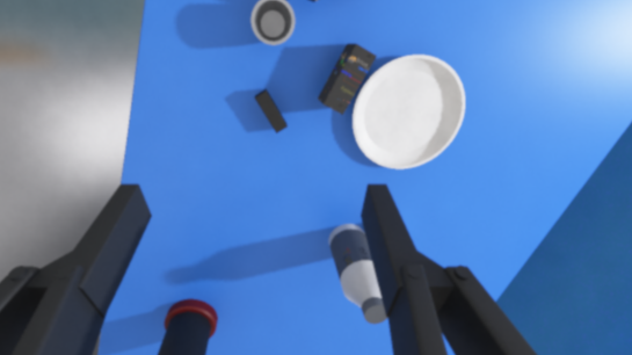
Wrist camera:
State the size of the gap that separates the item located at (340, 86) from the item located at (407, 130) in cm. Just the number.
1.4
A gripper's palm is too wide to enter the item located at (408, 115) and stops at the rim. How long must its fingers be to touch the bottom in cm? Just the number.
1.4
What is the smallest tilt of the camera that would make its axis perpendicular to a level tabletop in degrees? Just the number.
24
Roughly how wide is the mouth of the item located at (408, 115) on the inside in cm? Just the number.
14.4
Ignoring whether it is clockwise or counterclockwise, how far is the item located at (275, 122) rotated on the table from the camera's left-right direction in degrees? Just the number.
62
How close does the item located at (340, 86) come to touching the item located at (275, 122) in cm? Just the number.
5.2
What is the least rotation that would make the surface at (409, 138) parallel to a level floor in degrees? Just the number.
0
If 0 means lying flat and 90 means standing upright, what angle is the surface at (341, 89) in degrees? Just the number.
0
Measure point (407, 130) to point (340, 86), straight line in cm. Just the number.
13.6
